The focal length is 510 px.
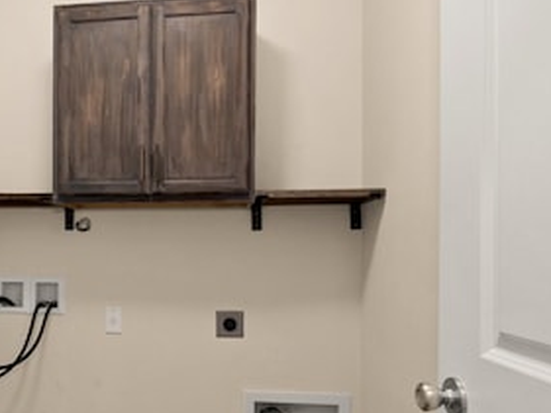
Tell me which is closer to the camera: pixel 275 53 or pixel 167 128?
pixel 167 128

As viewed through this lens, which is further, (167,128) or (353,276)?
(353,276)

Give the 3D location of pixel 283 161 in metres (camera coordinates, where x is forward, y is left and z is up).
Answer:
(2.30, -0.01, 0.19)

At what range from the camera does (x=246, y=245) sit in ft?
7.44

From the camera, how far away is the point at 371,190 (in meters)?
2.03

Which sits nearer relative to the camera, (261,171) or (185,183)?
(185,183)

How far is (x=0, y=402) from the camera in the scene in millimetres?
2076

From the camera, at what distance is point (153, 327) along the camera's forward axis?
7.21 feet

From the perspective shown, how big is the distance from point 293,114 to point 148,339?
3.90 ft

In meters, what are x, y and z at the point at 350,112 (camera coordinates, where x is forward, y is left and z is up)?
(2.34, -0.28, 0.40)

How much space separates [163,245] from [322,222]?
27.5 inches

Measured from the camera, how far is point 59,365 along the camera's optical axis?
2.13 meters

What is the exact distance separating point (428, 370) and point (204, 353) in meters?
1.00

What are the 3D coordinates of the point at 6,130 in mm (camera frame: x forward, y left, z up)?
(2173, 1258, 364)

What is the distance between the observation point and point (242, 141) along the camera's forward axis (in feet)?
6.33

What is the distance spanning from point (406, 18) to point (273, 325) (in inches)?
50.5

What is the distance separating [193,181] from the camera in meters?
1.90

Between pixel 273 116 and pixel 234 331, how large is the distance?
96 cm

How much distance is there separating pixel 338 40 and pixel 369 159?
0.55 meters

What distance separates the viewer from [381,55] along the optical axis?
6.78 feet

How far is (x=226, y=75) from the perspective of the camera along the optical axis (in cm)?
194
